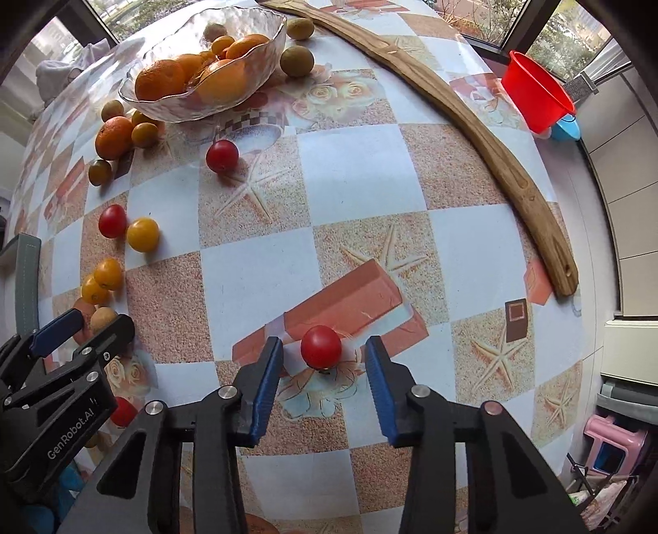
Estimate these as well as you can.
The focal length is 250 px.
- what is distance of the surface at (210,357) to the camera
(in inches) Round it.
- about 5 inches
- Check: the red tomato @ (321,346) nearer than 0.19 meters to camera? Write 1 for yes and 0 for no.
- 1
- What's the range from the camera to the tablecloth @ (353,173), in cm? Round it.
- about 14 centimeters
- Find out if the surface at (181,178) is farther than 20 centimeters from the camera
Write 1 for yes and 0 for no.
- 0
